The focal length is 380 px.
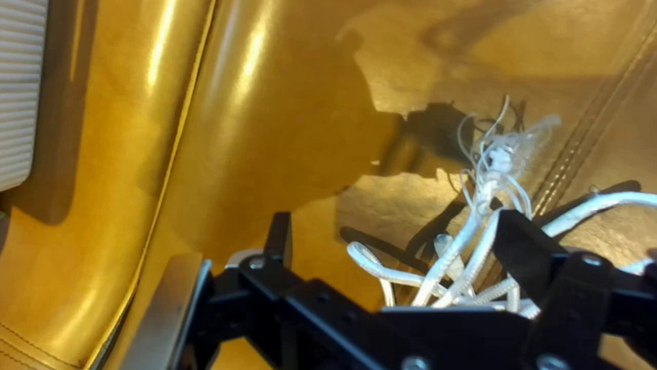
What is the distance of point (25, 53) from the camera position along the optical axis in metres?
0.24

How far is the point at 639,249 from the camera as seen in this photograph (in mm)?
216

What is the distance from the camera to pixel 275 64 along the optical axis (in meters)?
0.22

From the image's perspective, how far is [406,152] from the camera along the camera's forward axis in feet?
0.74

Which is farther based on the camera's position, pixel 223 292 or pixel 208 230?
pixel 208 230

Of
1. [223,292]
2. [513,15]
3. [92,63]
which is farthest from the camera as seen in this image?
[92,63]

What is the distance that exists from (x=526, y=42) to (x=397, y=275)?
151 mm

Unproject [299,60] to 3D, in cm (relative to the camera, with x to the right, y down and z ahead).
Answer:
(-1.6, -7.2, 21.9)

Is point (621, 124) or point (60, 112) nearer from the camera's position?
point (621, 124)

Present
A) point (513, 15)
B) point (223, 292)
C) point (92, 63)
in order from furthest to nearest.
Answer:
point (92, 63) → point (513, 15) → point (223, 292)

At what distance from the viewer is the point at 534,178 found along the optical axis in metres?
0.22

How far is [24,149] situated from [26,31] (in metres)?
0.08

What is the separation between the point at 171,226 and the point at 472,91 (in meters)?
0.21

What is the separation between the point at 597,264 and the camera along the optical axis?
0.11 meters

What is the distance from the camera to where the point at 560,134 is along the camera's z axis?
212 millimetres

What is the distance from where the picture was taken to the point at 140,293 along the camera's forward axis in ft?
0.86

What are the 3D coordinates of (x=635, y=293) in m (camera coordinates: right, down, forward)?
(0.084, 0.029, 0.102)

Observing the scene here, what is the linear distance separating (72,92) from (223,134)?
109 mm

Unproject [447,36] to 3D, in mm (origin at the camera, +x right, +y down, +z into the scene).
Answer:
(66, -82, 208)

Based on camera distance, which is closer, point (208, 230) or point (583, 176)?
point (583, 176)

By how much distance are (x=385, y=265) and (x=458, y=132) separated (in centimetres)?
9.3

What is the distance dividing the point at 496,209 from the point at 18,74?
30.7 centimetres

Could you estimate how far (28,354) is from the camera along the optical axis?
24.5 cm
